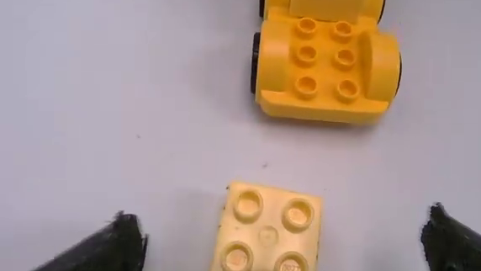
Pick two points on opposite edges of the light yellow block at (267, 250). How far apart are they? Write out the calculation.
True size ≈ 3.1 cm
Opposite edges: (215, 246), (317, 255)
Size in the image = √((317 − 215)² + (255 − 246)²) = 102 px
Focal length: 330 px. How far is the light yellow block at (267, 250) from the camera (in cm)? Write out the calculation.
Distance from the camera = focal length × true size / size in the image = 330 × 3.1 / 102 = 10.0 cm
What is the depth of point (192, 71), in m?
0.156
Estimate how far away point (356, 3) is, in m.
0.143
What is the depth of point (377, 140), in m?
0.147
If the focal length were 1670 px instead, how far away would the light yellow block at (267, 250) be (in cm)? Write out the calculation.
Distance from the camera = focal length × true size / size in the image = 1670 × 3.1 / 102 = 50.8 cm
